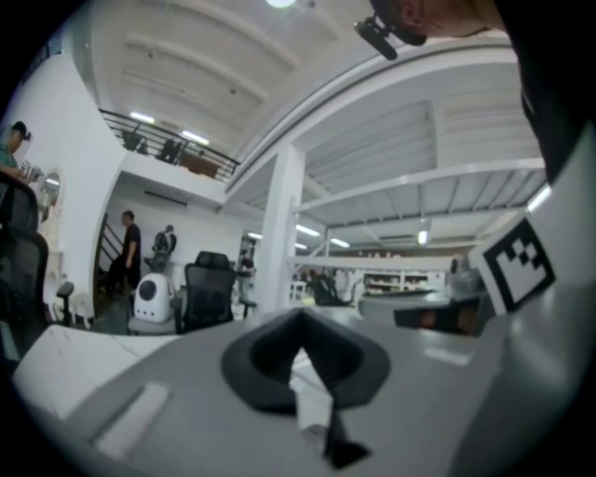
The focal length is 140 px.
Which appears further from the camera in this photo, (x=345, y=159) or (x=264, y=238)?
(x=345, y=159)

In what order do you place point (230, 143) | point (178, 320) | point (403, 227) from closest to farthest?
point (178, 320) < point (403, 227) < point (230, 143)

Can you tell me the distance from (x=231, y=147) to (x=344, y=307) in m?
6.572

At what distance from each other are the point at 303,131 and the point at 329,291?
1.583 m

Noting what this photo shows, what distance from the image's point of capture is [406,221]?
1038mm

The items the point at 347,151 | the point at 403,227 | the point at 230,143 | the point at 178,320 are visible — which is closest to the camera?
the point at 178,320

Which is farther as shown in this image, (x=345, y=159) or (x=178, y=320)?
(x=345, y=159)

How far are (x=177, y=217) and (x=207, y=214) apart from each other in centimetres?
82.4

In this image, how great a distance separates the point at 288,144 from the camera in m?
1.322

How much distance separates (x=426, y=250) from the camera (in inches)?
159.48

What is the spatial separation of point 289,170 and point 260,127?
131.62 inches

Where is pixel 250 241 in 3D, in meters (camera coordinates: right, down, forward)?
(-1.861, 0.094, 5.133)

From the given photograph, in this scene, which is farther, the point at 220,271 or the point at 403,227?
the point at 403,227

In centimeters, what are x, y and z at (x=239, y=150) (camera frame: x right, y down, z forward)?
(-199.1, -298.5, 403.4)

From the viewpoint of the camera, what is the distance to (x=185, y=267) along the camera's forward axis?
109.5cm

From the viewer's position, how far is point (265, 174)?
6.215ft

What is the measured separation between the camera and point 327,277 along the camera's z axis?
4.510 ft

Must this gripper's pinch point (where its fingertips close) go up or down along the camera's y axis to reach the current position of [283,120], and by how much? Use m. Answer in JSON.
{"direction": "up", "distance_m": 1.477}

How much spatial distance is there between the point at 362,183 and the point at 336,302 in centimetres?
197.0

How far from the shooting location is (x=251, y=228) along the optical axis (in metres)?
4.815

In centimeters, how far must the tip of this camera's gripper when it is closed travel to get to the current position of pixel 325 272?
135.1

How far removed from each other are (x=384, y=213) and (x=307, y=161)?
1366 mm

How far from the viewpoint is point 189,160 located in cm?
249.9

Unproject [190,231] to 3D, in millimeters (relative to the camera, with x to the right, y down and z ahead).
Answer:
(-2920, -210, 3212)

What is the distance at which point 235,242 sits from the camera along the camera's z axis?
4.126 metres

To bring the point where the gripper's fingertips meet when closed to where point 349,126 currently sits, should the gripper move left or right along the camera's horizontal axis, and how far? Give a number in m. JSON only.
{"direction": "right", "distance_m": 0.448}

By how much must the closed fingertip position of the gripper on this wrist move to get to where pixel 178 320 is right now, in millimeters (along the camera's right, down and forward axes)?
(-884, 533, 633)
